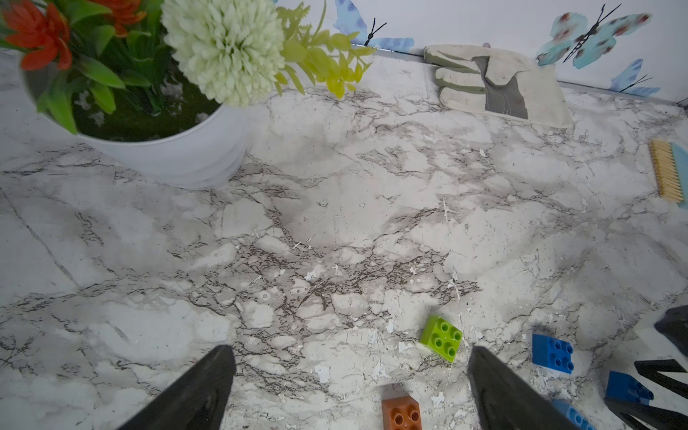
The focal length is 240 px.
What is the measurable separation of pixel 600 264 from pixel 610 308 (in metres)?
0.05

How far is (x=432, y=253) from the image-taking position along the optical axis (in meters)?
0.29

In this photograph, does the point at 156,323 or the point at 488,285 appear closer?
the point at 156,323

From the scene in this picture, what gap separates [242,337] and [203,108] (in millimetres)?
193

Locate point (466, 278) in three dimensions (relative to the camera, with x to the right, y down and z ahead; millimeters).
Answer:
(144, 67, 293)

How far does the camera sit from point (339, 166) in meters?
0.30

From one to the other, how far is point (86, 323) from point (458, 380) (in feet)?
1.18

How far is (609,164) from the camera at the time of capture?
39.6 cm

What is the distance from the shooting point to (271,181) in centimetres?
27.8

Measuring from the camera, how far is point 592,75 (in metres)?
0.45

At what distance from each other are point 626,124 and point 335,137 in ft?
1.75

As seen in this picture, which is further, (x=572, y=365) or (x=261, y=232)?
(x=572, y=365)

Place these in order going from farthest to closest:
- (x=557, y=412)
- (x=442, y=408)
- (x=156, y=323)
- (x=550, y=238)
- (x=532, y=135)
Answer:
(x=532, y=135), (x=550, y=238), (x=442, y=408), (x=156, y=323), (x=557, y=412)

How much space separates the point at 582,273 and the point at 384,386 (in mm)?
307

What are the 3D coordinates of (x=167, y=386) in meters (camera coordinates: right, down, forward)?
(-0.157, 0.137, 0.211)

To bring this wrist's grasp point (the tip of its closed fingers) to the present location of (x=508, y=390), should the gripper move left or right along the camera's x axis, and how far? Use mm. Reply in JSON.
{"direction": "right", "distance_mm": 44}

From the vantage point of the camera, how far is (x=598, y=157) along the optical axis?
0.40 meters

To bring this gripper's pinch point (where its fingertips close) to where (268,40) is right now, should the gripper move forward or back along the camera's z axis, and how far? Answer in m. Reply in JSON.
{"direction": "forward", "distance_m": 0.039}

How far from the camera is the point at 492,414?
7.7cm

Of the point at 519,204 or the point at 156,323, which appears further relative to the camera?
the point at 519,204

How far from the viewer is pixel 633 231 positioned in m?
0.37

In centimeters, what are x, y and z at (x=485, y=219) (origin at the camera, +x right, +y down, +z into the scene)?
(18.3, 0.0, 32.0)

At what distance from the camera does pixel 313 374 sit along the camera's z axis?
23.5 centimetres

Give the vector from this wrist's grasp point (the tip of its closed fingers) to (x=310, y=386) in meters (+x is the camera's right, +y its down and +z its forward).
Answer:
(-0.035, 0.100, 0.137)

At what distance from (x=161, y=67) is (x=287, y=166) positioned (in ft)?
0.47

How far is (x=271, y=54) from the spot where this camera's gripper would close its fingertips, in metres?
0.15

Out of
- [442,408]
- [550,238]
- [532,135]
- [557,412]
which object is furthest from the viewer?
[532,135]
